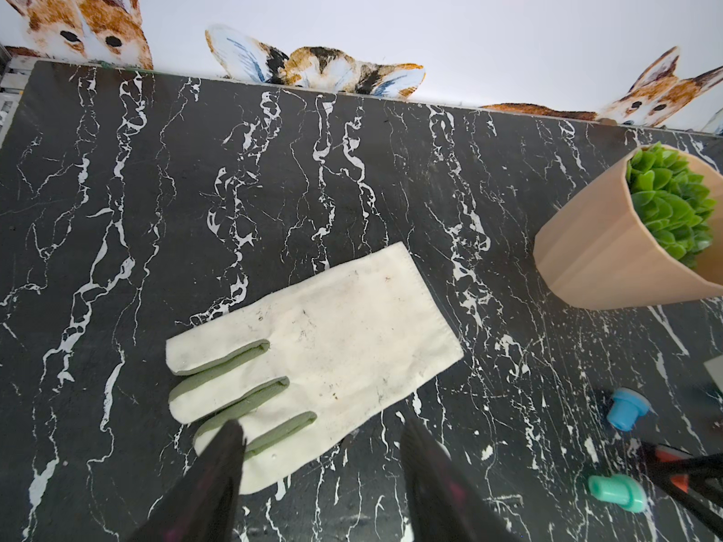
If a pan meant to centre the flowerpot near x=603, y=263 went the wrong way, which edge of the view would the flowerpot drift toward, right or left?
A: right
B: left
A
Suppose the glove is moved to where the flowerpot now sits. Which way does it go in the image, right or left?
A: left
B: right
B
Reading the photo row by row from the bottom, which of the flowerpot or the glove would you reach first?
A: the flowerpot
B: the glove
B
